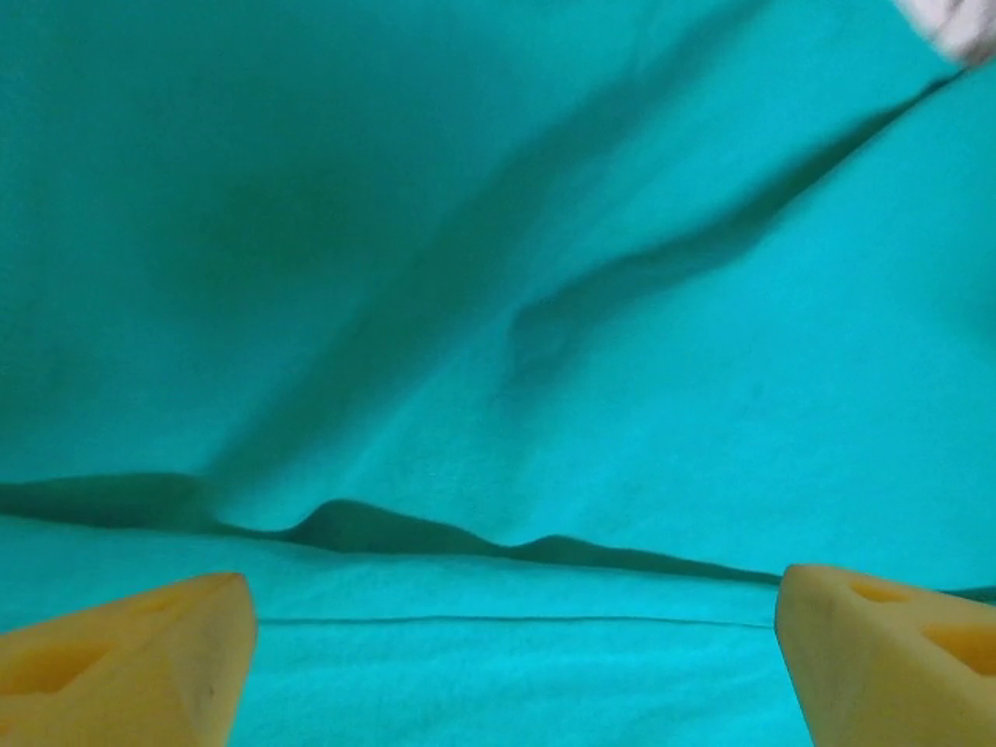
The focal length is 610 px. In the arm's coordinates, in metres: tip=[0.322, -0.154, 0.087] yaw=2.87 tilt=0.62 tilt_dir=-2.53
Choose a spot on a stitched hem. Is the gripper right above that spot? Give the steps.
Stitched hem: pixel (514, 623)
Going straight down, the gripper lands at: (402, 511)
Error right in the image ~ 0.030 m
Error up in the image ~ -0.033 m
Image right, in the arm's axes = (cos(yaw), sin(yaw)) = (cos(2.87), sin(2.87)) = (-0.963, 0.268)
Image up, in the arm's axes = (-sin(yaw), cos(yaw)) = (-0.268, -0.963)
Move = error right * image right + error up * image up = 0.030 * (-0.963, 0.268) + (-0.033) * (-0.268, -0.963) = (-0.020, 0.040) m
New position = tip + move = (0.322, -0.154) + (-0.020, 0.040) = (0.302, -0.114) m
Distance to move = sqrt((-0.020)**2 + 0.040**2) = 0.045 m
Lined up (within 0.02 m)? 0.045 >= 0.02, so no
